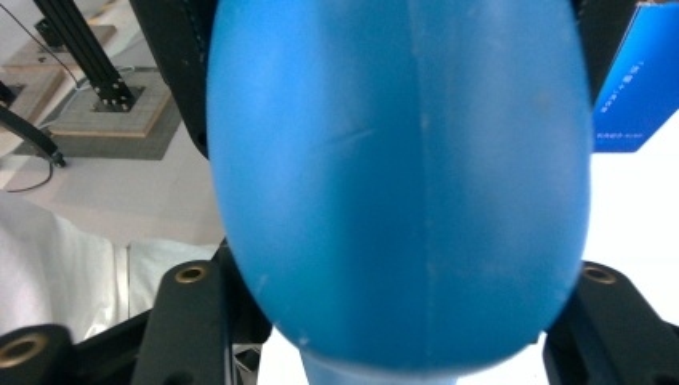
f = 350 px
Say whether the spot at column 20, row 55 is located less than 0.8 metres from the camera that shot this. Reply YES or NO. NO
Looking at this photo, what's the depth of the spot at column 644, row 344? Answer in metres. 0.05 metres
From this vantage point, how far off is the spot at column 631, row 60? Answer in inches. 12 inches
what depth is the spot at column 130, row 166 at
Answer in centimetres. 132 centimetres
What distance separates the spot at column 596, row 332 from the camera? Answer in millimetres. 55 millimetres
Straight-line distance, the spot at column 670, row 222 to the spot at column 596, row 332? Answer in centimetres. 39 centimetres
